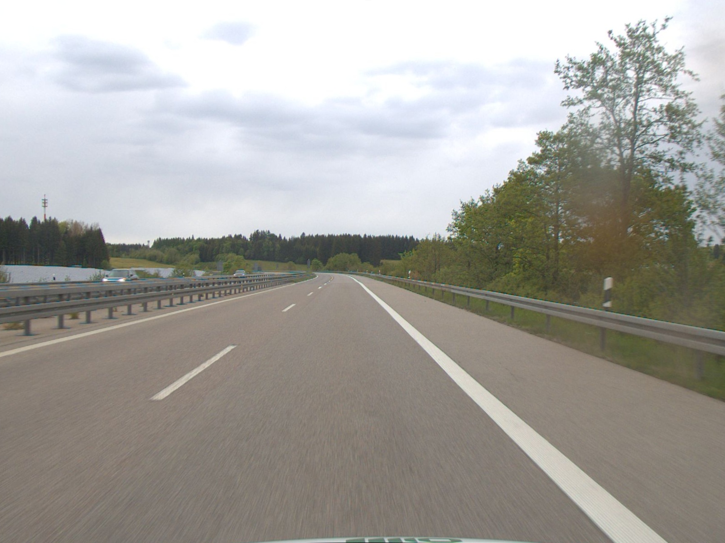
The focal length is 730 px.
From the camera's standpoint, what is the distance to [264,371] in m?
11.0

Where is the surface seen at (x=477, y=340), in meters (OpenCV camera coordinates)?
(2.54, 1.47, 16.18)

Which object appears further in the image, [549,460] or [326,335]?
[326,335]

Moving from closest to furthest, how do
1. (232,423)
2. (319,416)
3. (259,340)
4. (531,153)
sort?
(232,423) → (319,416) → (259,340) → (531,153)

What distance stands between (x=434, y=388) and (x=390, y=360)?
2.92 metres

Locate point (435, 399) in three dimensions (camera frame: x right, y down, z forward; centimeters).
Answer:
(88, 146, 876)

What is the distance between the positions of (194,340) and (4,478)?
10486mm

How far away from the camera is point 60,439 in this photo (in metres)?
6.52

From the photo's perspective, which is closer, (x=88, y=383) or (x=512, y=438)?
(x=512, y=438)

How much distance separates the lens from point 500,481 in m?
5.37

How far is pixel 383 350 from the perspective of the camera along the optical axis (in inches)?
558

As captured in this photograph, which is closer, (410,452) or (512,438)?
(410,452)

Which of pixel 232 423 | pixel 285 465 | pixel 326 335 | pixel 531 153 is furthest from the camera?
pixel 531 153

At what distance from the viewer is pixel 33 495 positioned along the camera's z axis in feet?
16.2

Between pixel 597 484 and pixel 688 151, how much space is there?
30.2 meters

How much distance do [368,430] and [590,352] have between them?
861 cm

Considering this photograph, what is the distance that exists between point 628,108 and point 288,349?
2449 cm

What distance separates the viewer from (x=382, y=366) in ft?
38.3

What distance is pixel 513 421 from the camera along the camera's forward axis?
24.7ft

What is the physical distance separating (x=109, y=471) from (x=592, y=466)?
12.3 feet

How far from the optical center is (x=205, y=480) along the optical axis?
537 cm

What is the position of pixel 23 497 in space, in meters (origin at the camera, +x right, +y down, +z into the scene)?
(-2.25, 1.43, 4.89)

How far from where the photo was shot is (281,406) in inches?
326
